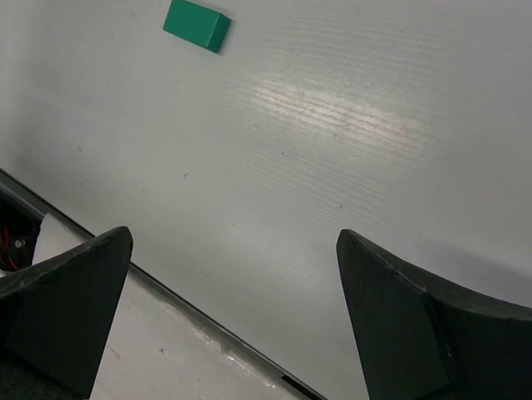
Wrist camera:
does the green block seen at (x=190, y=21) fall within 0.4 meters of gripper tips Yes.
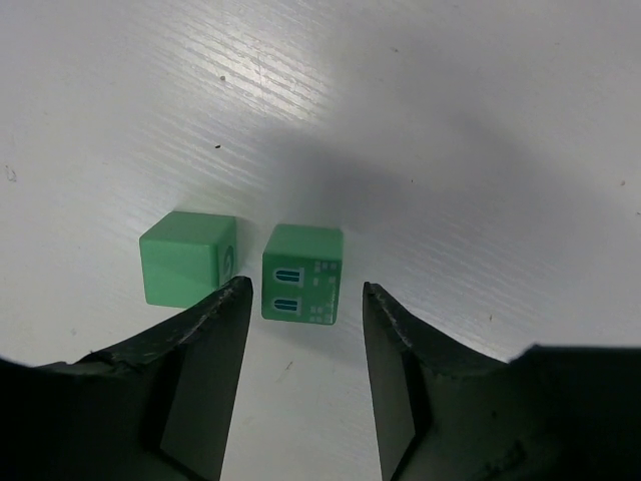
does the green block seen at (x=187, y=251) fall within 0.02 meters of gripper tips No.
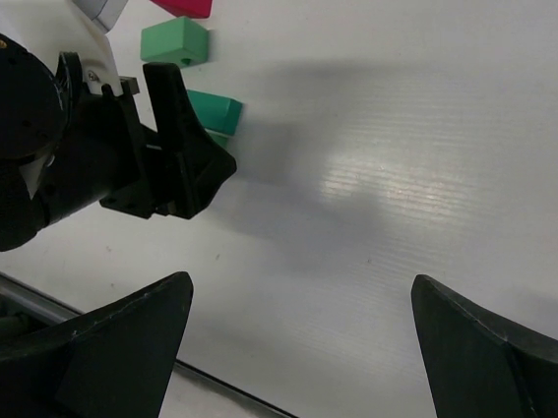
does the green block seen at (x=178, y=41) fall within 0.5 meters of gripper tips Yes.
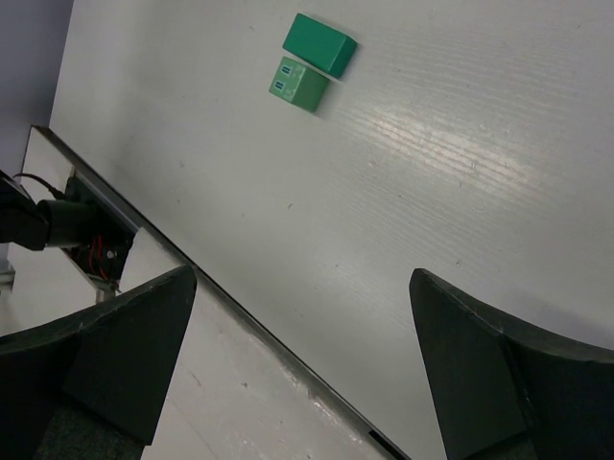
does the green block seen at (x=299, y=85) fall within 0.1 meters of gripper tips No.
